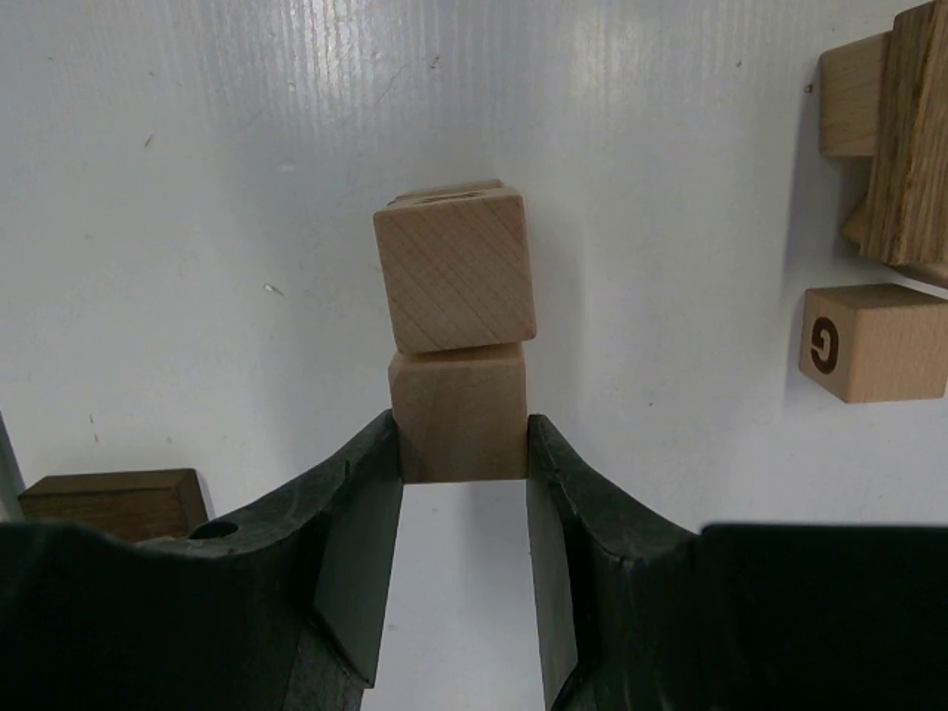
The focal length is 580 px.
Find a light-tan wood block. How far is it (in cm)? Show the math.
Position in the image: (459, 412)
Endpoints: (395, 418), (527, 410)
Size in the image = sqrt((527 - 395)^2 + (418 - 410)^2) = 132 px
Real size ≈ 2.9 cm
Depth = focal length * real size / size in the image = 580 * 2.9 / 132 = 12.7 cm
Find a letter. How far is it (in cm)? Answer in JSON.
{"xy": [874, 344], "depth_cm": 16.8}
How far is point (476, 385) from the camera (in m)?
0.126
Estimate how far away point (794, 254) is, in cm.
18.9
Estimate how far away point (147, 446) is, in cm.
21.5
